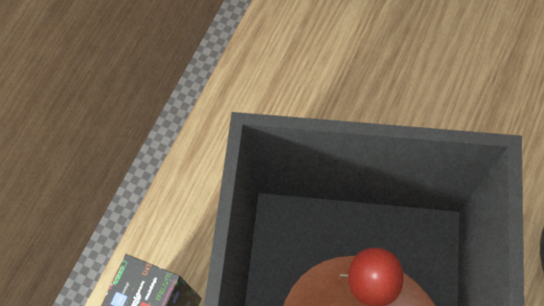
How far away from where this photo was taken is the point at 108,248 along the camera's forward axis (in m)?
1.535

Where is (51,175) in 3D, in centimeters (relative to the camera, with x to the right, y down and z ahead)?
(-40.0, 4.1, 125.9)

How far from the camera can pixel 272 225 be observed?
826 mm

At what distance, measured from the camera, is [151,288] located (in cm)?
66.3

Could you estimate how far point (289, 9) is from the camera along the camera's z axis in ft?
3.049

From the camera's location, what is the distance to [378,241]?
0.814m

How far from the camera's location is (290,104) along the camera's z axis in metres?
0.882

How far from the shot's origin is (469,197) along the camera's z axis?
763mm

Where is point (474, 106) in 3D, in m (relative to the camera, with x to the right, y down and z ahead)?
(0.252, -0.058, 0.868)

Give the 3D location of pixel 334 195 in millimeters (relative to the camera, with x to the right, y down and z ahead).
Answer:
(72, 49, 814)

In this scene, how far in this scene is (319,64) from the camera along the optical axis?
0.899 meters

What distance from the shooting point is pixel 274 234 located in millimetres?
823
